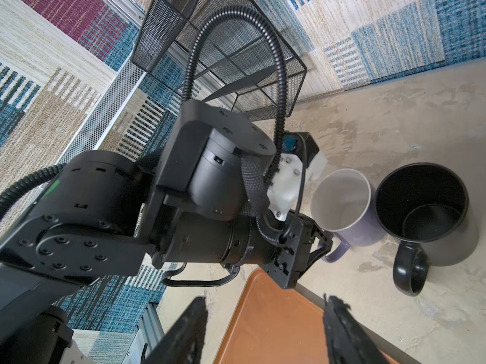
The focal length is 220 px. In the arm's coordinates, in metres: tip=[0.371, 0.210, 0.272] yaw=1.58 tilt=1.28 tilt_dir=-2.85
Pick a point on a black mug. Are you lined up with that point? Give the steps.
Black mug: at (422, 208)
Going straight down, the gripper lands at: (415, 352)
Gap right in the picture ≈ 0.071 m
Gap up in the picture ≈ 0.143 m
Picture right, in the arm's axes = (cos(yaw), sin(yaw)) = (cos(1.58), sin(1.58)) = (-0.009, 1.000)
Picture up, in the arm's axes = (-sin(yaw), cos(yaw)) = (-1.000, -0.009)
Move = gap right · picture right + gap up · picture up = 0.071 · (-0.009, 1.000) + 0.143 · (-1.000, -0.009) = (-0.144, 0.070) m
Goal = tip + move = (0.371, 0.210) + (-0.144, 0.070) = (0.227, 0.280) m
Length of the move = √((-0.144)² + 0.070²) = 0.160 m
Lined up (within 0.02 m)? 0.160 ≥ 0.02, so no
